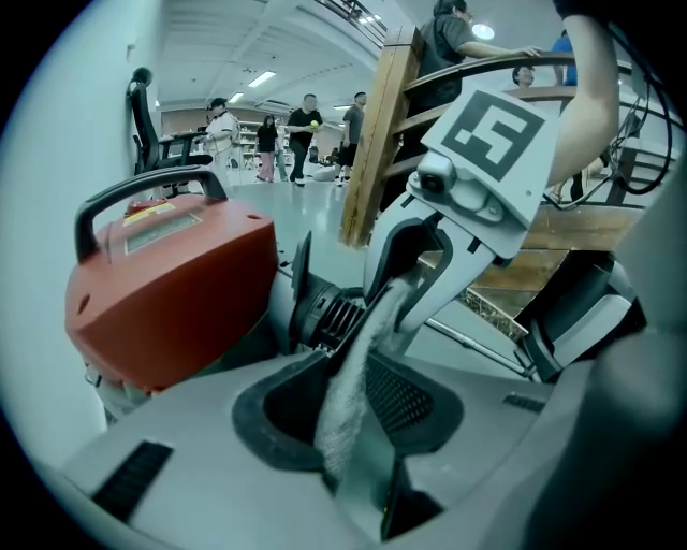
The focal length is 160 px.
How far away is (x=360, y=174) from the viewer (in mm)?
772

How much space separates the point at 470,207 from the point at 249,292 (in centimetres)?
16.0

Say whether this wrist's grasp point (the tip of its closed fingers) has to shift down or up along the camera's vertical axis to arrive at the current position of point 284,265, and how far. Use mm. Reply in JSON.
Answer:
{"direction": "up", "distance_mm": 61}

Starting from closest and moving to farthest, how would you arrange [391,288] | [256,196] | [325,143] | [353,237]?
[391,288]
[353,237]
[256,196]
[325,143]

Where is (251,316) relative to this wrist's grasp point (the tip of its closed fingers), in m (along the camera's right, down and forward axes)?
(-0.073, -0.024, -0.006)

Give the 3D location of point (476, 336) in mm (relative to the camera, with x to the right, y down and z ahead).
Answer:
(633, 297, 614)

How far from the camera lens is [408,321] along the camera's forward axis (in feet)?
0.409

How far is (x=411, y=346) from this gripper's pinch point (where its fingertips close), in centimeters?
53.8

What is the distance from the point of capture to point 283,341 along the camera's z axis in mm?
127

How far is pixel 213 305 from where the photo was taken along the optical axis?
0.074 m

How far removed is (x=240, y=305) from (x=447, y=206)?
16.5 cm

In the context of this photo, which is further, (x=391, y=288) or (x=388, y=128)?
(x=388, y=128)

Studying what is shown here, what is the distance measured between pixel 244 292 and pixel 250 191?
6.993 ft

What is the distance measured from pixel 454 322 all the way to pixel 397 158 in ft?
2.880

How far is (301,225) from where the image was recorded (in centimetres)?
114.8

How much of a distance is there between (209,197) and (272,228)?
9.5 centimetres

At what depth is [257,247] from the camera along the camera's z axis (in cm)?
9.7

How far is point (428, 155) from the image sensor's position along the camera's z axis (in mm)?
92

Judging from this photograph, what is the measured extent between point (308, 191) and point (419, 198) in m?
2.232

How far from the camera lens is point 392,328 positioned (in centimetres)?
12.6

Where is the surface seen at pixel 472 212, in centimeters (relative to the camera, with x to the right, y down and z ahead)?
(9.0, -4.3, 9.0)

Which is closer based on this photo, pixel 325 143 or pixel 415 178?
pixel 415 178

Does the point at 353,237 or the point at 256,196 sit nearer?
the point at 353,237

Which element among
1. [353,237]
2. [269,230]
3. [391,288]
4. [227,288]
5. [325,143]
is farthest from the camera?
[325,143]

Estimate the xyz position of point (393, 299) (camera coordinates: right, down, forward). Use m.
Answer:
(0.043, 0.021, 0.134)

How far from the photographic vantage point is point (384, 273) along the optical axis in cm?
14.8

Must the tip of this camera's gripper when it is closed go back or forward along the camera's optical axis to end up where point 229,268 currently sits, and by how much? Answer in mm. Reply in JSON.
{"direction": "back", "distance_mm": 30}
